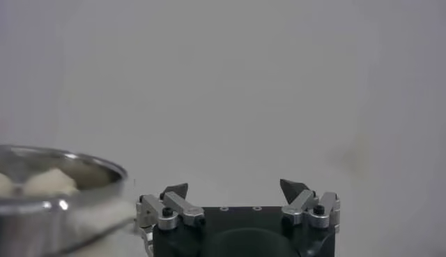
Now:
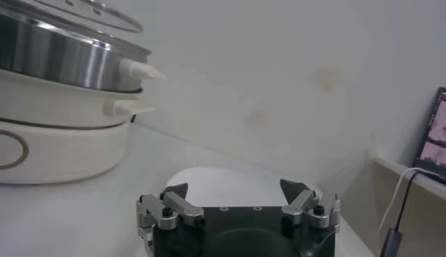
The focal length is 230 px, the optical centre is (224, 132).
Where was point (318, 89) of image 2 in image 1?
[345, 171]
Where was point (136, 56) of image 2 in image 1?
[95, 198]
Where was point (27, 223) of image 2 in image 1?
out of view
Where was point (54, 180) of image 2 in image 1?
out of view
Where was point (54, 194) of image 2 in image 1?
out of view
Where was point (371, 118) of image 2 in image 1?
[428, 199]
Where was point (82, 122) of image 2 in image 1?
out of view
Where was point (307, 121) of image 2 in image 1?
[341, 213]
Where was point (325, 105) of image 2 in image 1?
[360, 189]
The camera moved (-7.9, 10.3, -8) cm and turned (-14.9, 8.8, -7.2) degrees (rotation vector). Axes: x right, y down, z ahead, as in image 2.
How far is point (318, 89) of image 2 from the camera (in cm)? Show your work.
Match in image 1: (345, 171)
Lens distortion: small
With the camera's turn undone = (345, 171) rotated by (14.9, -8.8, 7.2) degrees = (300, 122)
Shift in y = 122 − 89 = 33 px
Pixels from centre = 122 − 132 = -10 px
Depth = (focal length × move down − pixels from centre × move ahead) / shift = (230 × 10.3 − (-10) × (-8)) / 33 = (2369 − 80) / 33 = 2289 / 33 = 69.4 cm
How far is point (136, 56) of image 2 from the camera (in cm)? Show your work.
Match in image 1: (95, 198)
Lens distortion: small
With the camera's turn undone = (95, 198) rotated by (14.9, -8.8, 7.2) degrees = (45, 120)
Shift in x = 45 − 136 = -91 px
Pixels from centre = 45 − 224 = -179 px
Depth = (focal length × move right − pixels from centre × move ahead) / shift = (230 × (-7.9) − (-179) × (-8)) / (-91) = (-1817 − 1432) / (-91) = -3249 / (-91) = 35.7 cm
